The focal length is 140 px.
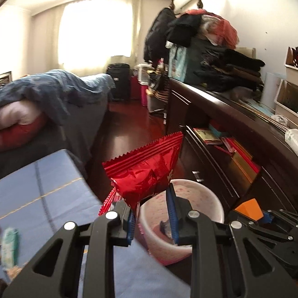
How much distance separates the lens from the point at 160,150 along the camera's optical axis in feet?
0.303

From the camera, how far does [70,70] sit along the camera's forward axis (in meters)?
2.271

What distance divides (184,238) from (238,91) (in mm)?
688

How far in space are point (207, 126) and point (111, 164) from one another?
93.6cm

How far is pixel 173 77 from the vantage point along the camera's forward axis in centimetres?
107.8

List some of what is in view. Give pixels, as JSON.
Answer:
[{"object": "window", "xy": [96, 30]}]

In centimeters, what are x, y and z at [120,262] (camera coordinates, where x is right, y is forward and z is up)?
(-4.3, 15.2, -16.3)

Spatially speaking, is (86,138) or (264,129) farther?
(86,138)

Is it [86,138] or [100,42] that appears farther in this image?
[100,42]

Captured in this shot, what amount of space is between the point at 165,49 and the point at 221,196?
1370 millimetres

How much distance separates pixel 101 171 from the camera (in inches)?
40.51

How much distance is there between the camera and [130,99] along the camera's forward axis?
2637mm

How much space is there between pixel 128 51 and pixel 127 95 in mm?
964

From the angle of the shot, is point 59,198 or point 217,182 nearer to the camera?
point 59,198

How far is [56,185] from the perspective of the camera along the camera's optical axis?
261 mm

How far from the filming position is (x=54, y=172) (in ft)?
0.967

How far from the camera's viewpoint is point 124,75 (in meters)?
2.324

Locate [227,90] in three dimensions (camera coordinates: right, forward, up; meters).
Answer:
(0.342, 0.514, 0.259)
